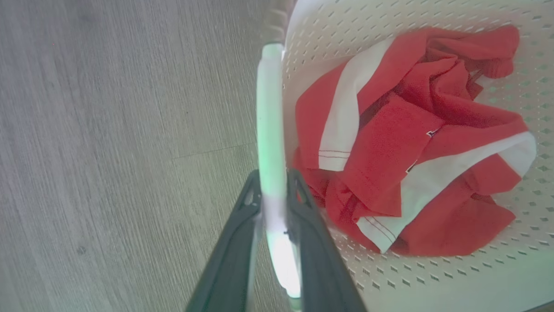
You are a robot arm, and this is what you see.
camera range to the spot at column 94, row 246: 26.2 centimetres
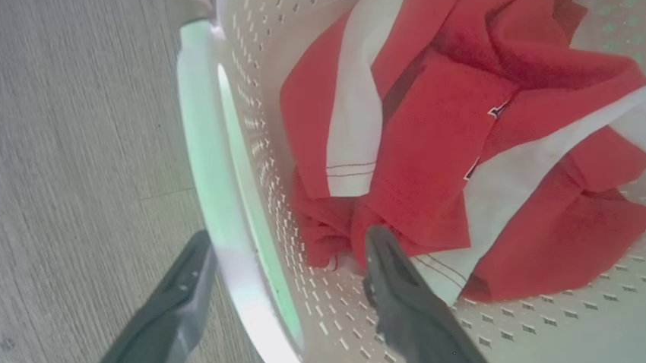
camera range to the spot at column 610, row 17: 25.4 centimetres
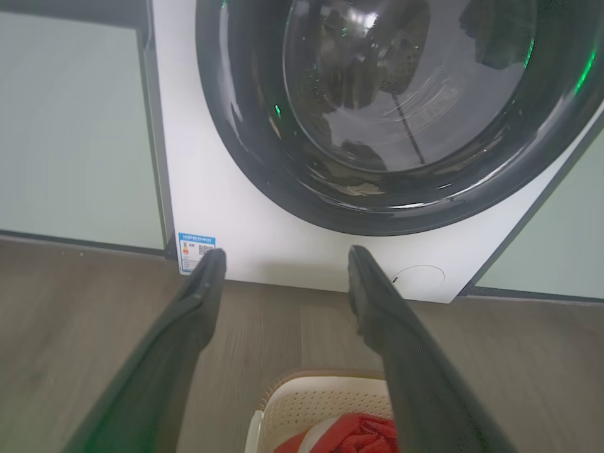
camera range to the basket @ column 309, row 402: 43.1 centimetres
